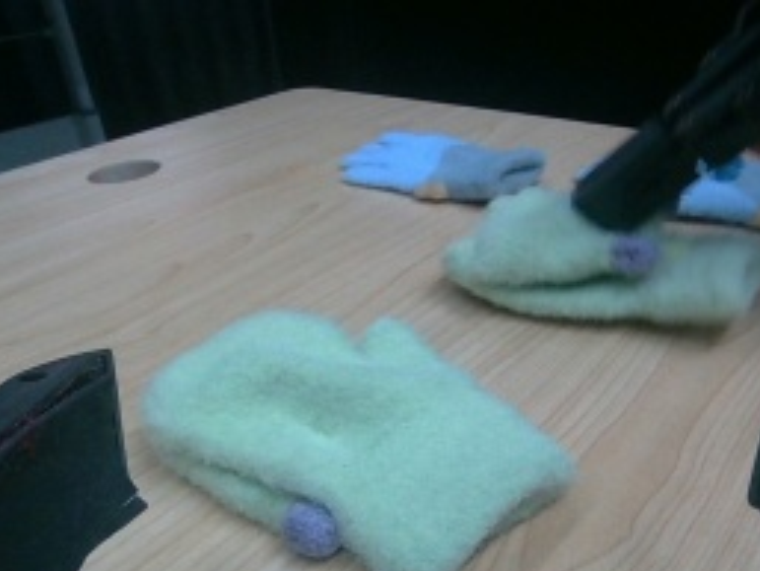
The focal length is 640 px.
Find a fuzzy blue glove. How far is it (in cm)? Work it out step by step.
Position in the image: (427, 167)
Endpoints: (341, 167), (542, 167)
Apparent size = 542 - 341 = 201 px
Real size ≈ 12.4 cm
Depth = focal length · real size / apparent size = 640 · 12.4 / 201 = 39.5 cm
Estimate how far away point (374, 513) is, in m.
0.151
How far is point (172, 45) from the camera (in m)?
1.467
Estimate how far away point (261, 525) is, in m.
0.170
